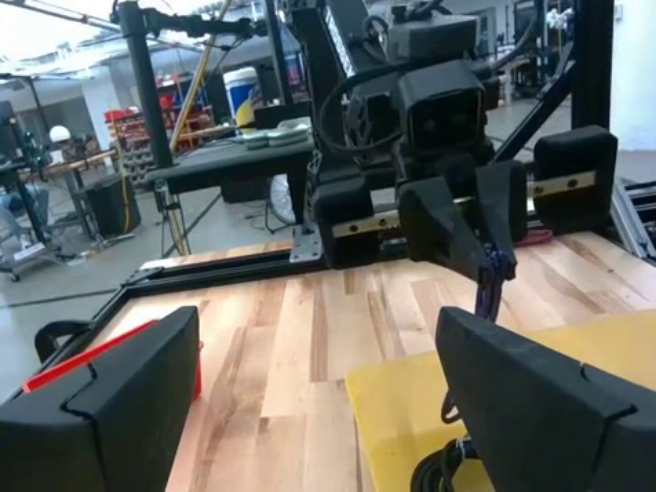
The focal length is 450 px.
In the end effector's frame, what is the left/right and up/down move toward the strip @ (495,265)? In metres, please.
0.101 metres right; 0.031 metres down
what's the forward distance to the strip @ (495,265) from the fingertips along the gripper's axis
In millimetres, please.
117 millimetres
